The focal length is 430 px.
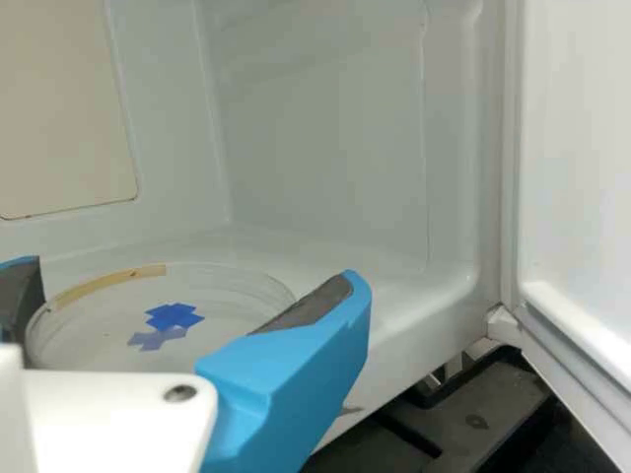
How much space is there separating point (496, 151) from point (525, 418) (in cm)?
12.5

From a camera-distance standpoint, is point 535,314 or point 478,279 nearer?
point 535,314

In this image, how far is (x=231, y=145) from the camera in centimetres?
38.9

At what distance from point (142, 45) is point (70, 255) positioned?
18.0cm

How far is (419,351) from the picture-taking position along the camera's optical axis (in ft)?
0.680

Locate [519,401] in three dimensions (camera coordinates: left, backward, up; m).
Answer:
(-0.096, -0.209, -0.080)

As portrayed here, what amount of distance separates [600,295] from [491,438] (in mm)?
82

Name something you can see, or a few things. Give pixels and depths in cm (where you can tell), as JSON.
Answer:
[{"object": "clear round petri dish", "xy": [222, 290]}, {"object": "incubator", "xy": [326, 148], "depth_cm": 29.4}]

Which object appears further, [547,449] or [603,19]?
[547,449]

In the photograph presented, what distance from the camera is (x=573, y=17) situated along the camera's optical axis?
141 millimetres

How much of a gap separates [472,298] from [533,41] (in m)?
0.126

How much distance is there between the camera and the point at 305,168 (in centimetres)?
31.7

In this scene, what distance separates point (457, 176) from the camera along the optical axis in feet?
0.723

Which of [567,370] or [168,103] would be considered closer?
[567,370]

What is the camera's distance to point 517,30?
17.6cm

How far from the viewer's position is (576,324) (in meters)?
0.155

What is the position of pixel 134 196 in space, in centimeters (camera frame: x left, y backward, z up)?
(15.7, -36.6, 3.4)

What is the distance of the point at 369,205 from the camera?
273mm
